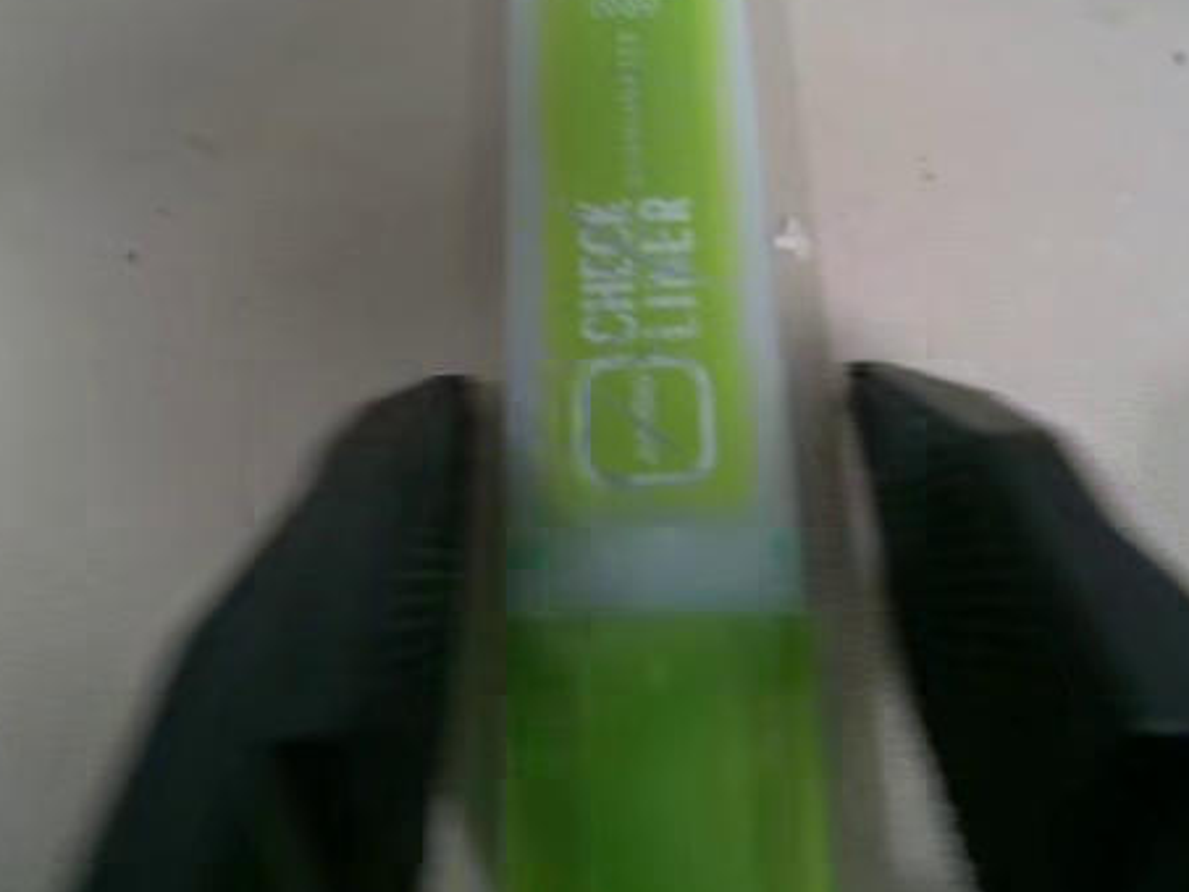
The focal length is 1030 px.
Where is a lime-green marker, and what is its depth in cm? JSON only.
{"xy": [662, 783], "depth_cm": 7.8}
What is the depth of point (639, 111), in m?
0.101
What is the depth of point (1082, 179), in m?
0.116
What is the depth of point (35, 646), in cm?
9.8
